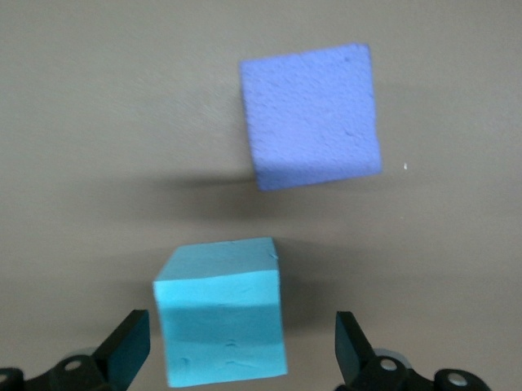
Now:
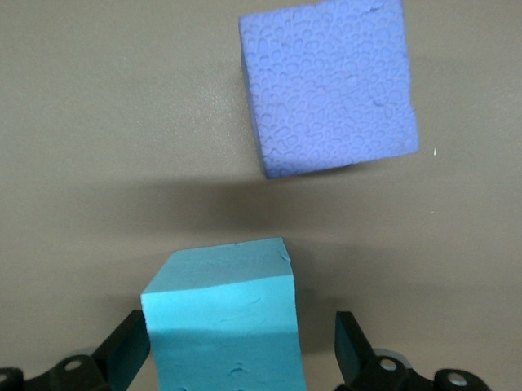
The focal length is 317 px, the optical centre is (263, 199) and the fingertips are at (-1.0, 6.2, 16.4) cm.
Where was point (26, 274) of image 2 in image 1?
[48, 262]
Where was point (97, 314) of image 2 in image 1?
[112, 298]
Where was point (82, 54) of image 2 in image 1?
[103, 74]
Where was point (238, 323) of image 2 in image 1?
[232, 307]
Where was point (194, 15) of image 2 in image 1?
[201, 43]
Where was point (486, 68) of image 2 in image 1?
[450, 96]
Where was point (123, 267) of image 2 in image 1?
[135, 258]
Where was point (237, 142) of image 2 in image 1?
[235, 154]
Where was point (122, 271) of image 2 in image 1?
[134, 262]
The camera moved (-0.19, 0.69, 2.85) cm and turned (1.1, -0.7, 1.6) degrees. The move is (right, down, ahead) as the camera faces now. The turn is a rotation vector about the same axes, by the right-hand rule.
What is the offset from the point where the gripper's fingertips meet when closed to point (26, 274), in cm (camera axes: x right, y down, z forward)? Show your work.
Same point in image 1: (48, 262)
Lens distortion: small
Without the rotation = (48, 262) rotated by (-1.1, 0.7, -1.6) degrees = (55, 274)
Parallax in x = 55 - 26 = 29 px
Pixels from centre = 55 - 263 = -208 px
Depth = (focal length · move right - pixels from centre · move ahead) / parallax = (317 · (-0.19) - (-208) · 2.85) / 29 = (-60.23 - (-592.8)) / 29 = 532.57 / 29 = 18.4 cm
Right of the camera ≈ -13.9 cm
Down from the camera ≈ 4.5 cm
From the fingertips = (right, down, depth) - fingertips = (-13.9, 4.5, 18.4) - (-1.0, 6.2, 16.4) = (-12.9, -1.7, 2.0) cm
Between the fingers? no
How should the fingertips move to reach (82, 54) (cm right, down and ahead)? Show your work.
Same point in image 1: (103, 74)
Lens distortion: small
Without the rotation = (103, 74) rotated by (-1.1, 0.7, -1.6) degrees = (106, 86)
Parallax in y = 86 - 54 = 32 px
Pixels from centre = 86 - 199 = -113 px
Depth = (focal length · move down - pixels from centre · move ahead) / parallax = (317 · 0.69 - (-113) · 2.85) / 32 = (218.73 - (-322.05)) / 32 = 540.78 / 32 = 16.9 cm
Right of the camera ≈ -9.8 cm
Down from the camera ≈ -7.8 cm
From the fingertips = (right, down, depth) - fingertips = (-9.8, -7.8, 16.9) - (-1.0, 6.2, 16.4) = (-8.8, -14.0, 0.5) cm
Between the fingers? no
